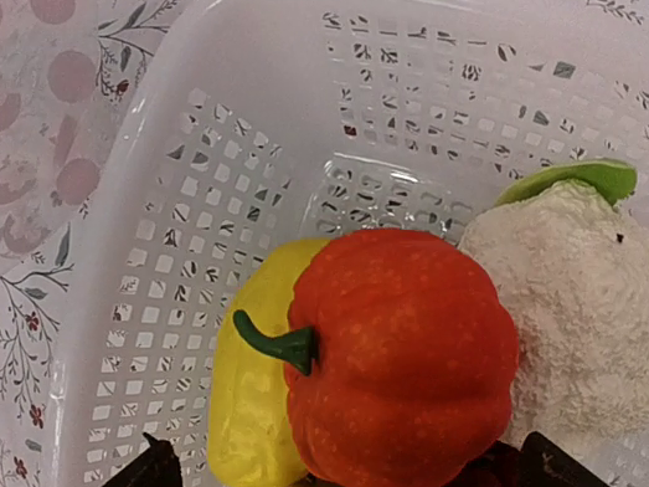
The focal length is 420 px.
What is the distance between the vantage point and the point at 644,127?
0.119 metres

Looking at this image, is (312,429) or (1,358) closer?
(312,429)

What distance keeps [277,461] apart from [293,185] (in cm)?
13.1

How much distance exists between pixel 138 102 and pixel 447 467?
147 mm

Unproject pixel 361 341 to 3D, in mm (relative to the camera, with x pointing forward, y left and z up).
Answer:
(90, -8, -21)

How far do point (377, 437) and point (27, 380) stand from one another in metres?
0.304

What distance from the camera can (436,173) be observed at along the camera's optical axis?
20.6cm

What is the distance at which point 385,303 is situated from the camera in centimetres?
9.1

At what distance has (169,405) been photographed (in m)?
0.170

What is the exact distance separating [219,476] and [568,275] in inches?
6.49

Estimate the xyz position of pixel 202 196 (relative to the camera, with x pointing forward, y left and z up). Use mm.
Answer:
(163, 48, 18)

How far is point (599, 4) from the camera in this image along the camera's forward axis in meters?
0.200

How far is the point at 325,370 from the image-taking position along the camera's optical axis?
0.098 meters

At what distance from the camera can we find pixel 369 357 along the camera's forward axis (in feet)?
0.292

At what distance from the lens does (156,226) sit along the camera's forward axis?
0.481 feet

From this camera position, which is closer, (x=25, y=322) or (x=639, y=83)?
(x=639, y=83)

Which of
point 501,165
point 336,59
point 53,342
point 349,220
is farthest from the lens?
point 53,342

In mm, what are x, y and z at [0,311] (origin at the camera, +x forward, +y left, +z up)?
(276, 268, -55)

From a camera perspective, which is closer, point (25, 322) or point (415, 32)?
point (415, 32)

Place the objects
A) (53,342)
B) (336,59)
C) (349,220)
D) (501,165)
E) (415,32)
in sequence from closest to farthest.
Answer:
1. (415,32)
2. (336,59)
3. (501,165)
4. (349,220)
5. (53,342)

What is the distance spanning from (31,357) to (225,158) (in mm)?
237

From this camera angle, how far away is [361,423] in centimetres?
8.8
